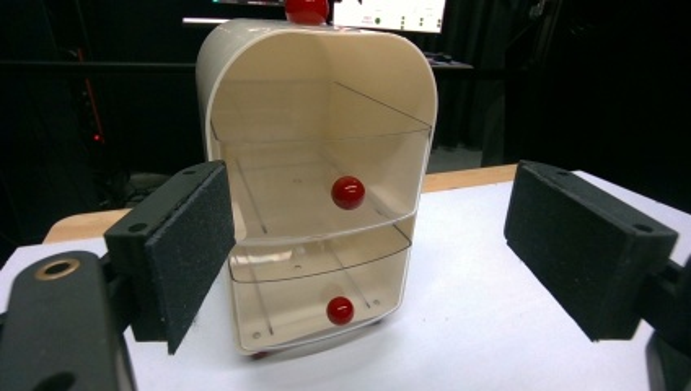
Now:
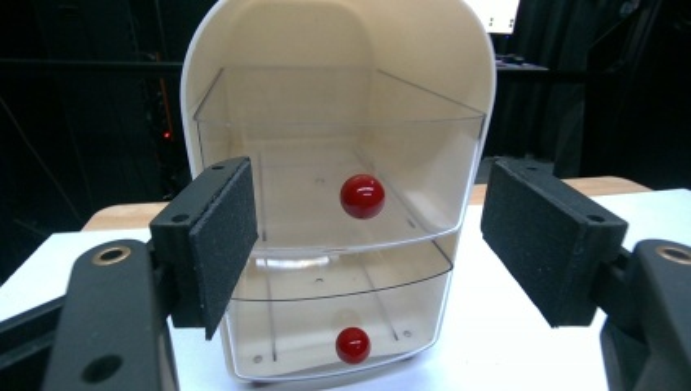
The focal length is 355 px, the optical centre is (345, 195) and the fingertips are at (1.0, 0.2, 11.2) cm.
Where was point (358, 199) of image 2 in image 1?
[346, 195]
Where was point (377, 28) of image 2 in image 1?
[335, 47]
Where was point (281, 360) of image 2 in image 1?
[276, 334]
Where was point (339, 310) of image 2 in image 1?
[324, 285]
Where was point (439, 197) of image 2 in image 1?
[396, 189]
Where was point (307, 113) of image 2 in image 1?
[276, 121]
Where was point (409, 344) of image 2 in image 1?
[379, 309]
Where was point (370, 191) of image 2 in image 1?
[354, 188]
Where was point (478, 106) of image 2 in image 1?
[426, 120]
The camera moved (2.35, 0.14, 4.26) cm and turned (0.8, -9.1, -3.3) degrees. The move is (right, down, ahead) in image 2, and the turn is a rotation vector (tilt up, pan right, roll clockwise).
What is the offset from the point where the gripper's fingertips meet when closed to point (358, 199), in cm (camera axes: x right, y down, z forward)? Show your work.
Same point in image 1: (346, 195)
Lens distortion: small
With the camera's turn undone = (346, 195) rotated by (-0.8, 9.1, 3.3) degrees = (403, 202)
Disparity in x = 403 - 358 = 45 px
Pixels from centre = 403 - 345 = 58 px
Depth = (focal length × move right - pixels from centre × move ahead) / disparity = (355 × 2.35 - 58 × 4.26) / 45 = (834.25 - 247.08) / 45 = 587.17 / 45 = 13.0 cm
Right of the camera = (x - centre x) × depth / focal length = (358 - 345) × 13.0 / 355 = 0.5 cm
Down from the camera = (y - centre y) × depth / focal length = (199 - 195) × 13.0 / 355 = 0.1 cm
From the fingertips = (right, down, depth) - fingertips = (0.5, 0.1, 13.0) - (1.0, 0.2, 11.2) = (-0.5, -0.1, 1.8) cm
Would the fingertips close on that exact spot? no
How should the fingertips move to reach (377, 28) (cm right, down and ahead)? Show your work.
Same point in image 1: (335, 47)
Lens distortion: small
With the camera's turn undone = (335, 47) rotated by (-0.8, 9.1, 3.3) degrees = (400, 53)
Disparity in y = 53 - 28 = 25 px
Pixels from centre = 53 - 195 = -142 px
Depth = (focal length × move down - pixels from centre × move ahead) / disparity = (355 × 0.14 - (-142) × 4.26) / 25 = (49.7 - (-604.92)) / 25 = 654.62 / 25 = 26.2 cm
Right of the camera = (x - centre x) × depth / focal length = (377 - 345) × 26.2 / 355 = 2.4 cm
Down from the camera = (y - centre y) × depth / focal length = (28 - 195) × 26.2 / 355 = -12.3 cm
From the fingertips = (right, down, depth) - fingertips = (2.4, -12.3, 26.2) - (1.0, 0.2, 11.2) = (1.4, -12.5, 15.0) cm
Would the fingertips close on that exact spot? no
